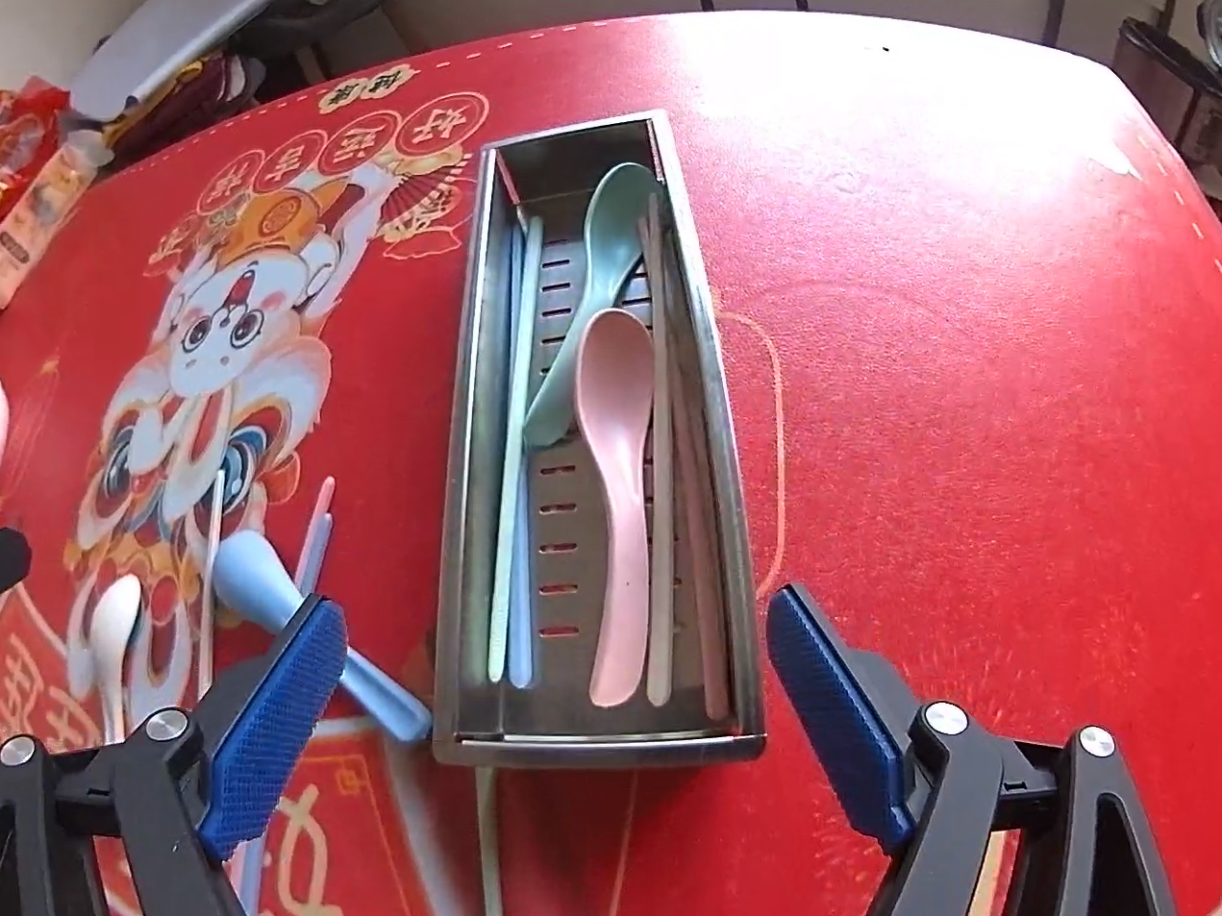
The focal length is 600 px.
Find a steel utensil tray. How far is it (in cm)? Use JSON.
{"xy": [463, 406], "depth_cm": 21.4}
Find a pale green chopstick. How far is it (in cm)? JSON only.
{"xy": [498, 895], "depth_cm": 16.8}
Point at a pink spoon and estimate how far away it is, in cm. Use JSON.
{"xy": [617, 482], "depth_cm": 21.1}
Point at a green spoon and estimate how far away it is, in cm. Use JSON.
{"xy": [610, 232], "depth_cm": 26.8}
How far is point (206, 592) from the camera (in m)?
0.25
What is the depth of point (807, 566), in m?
0.20
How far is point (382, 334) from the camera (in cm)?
29.9
